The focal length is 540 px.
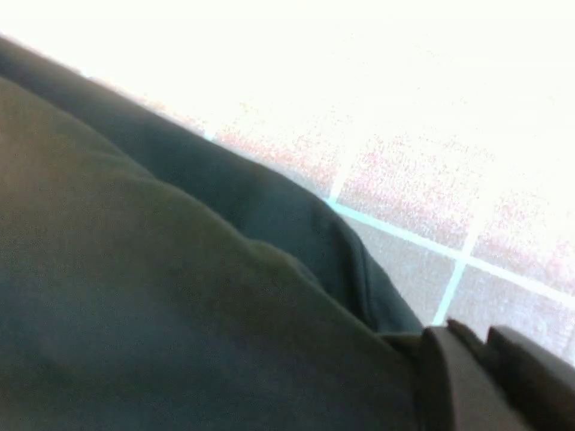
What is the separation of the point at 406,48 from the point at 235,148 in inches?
2.77

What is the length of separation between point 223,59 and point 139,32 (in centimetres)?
3.3

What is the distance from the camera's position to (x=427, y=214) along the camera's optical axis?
0.192 meters

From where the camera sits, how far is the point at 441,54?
7.68 inches

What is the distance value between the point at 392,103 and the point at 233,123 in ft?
0.188

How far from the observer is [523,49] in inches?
7.62

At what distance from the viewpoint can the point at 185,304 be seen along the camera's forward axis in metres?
0.170

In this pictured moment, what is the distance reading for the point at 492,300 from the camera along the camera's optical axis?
0.622 feet

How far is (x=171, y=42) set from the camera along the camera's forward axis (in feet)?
0.649

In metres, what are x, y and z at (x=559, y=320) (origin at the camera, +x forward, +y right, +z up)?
(0.189, 0.093, -0.036)

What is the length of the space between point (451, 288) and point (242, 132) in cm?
9.2

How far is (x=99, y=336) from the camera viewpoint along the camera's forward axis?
17.2 cm

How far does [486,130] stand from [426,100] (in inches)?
0.90

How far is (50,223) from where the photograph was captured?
6.89 inches

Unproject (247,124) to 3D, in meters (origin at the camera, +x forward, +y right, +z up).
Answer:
(0.196, -0.015, 0.033)

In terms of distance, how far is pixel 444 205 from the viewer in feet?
0.630

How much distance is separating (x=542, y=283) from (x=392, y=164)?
0.065 metres

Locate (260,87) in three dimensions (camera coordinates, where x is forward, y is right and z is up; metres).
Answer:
(0.197, -0.010, 0.046)
